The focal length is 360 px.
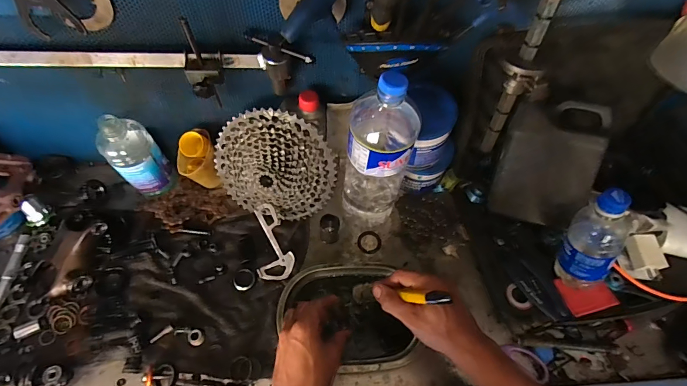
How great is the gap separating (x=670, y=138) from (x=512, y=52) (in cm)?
41.8

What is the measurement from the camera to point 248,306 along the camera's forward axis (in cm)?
56.6

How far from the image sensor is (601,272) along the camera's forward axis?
480 mm

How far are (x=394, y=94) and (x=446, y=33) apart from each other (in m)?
0.127

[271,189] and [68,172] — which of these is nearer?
[271,189]

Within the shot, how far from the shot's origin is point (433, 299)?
1.374 feet

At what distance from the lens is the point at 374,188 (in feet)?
2.129

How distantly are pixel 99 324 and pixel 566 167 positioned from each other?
718mm

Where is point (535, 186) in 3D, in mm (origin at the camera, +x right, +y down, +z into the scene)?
(289, -10, 550)

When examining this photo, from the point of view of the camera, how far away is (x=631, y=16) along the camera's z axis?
48.3cm

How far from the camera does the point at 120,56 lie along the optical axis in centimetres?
45.8

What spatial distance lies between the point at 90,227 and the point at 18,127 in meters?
0.196

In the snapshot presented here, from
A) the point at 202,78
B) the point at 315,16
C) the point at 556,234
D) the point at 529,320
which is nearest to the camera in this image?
the point at 315,16

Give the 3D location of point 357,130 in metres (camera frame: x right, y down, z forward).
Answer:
(0.017, -0.076, 0.440)

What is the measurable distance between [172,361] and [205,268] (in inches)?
5.44

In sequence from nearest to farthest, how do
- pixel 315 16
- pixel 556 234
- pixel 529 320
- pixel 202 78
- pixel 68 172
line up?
pixel 315 16
pixel 202 78
pixel 529 320
pixel 556 234
pixel 68 172

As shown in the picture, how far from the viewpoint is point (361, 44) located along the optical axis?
45.2 centimetres

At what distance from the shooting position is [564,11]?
0.475 meters

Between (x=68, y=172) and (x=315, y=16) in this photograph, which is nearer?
(x=315, y=16)

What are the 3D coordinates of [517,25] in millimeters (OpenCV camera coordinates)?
(212, -205, 446)

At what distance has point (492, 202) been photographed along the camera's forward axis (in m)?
0.588

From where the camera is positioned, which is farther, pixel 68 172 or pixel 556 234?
pixel 68 172

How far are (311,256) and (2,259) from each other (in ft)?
1.647
